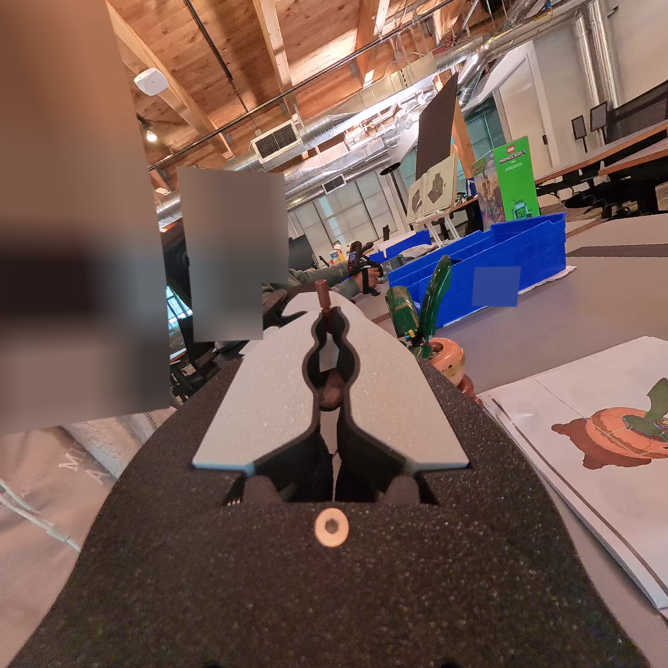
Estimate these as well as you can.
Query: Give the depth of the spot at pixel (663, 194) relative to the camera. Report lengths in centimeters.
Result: 242.5 cm
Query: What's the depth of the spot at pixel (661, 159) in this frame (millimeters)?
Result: 1535 mm
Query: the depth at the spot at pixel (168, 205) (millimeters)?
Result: 4446 mm
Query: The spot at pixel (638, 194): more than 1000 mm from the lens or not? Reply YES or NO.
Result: YES
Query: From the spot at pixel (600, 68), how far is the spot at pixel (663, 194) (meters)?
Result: 3.053 m
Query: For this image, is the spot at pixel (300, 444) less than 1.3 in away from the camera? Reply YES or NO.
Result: NO
